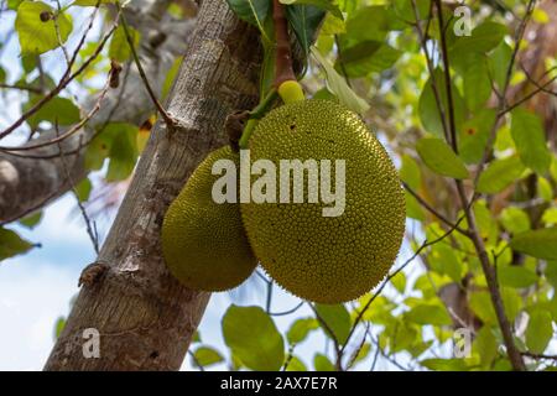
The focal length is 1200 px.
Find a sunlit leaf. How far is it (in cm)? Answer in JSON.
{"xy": [253, 338], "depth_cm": 185.2}
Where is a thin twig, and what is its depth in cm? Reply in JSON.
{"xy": [435, 210], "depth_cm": 212.5}
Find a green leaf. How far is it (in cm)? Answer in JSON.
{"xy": [432, 107], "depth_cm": 218.4}
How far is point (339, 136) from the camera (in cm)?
152.7
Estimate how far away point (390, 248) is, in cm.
151.6
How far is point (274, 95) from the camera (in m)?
1.664
